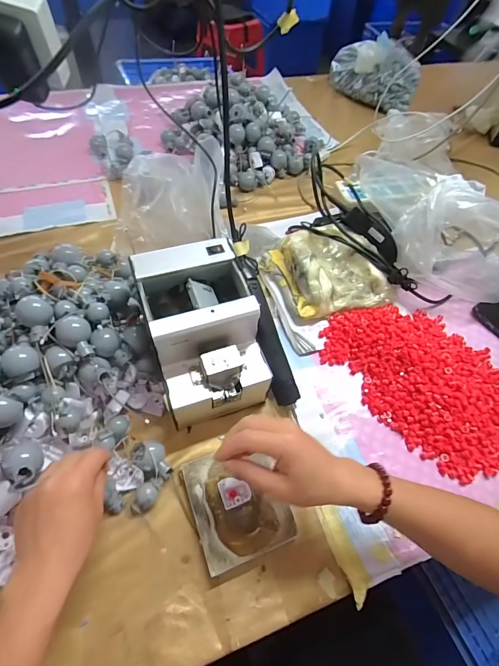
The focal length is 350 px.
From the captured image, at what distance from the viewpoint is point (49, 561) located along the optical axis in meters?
0.273

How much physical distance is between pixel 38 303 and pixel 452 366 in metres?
0.583

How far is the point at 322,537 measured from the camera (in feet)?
1.315

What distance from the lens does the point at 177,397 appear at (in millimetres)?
395

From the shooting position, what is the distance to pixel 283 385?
1.550ft

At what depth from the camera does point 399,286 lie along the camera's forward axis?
0.609 meters

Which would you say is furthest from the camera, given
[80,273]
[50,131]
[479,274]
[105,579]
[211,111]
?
[50,131]

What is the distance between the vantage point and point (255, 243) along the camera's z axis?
632 millimetres

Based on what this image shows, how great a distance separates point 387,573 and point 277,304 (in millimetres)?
382

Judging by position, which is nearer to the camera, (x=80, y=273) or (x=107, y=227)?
(x=80, y=273)

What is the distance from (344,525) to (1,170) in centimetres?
99.9

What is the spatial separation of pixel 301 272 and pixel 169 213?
238mm

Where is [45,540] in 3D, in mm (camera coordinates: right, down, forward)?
(-164, 167, 278)

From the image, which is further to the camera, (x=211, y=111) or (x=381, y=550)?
(x=211, y=111)

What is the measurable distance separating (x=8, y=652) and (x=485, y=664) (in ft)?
2.942

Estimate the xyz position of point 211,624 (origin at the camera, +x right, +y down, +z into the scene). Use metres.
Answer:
(-0.039, 0.298, 0.354)

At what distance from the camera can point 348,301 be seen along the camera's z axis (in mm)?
568

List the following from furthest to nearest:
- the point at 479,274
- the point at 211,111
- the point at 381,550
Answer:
the point at 211,111, the point at 479,274, the point at 381,550

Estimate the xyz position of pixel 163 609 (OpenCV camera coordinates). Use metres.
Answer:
(-0.089, 0.287, 0.359)

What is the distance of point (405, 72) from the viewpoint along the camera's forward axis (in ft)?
3.703

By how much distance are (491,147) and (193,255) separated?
1187 mm

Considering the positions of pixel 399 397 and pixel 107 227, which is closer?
pixel 399 397

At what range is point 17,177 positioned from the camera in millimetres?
813
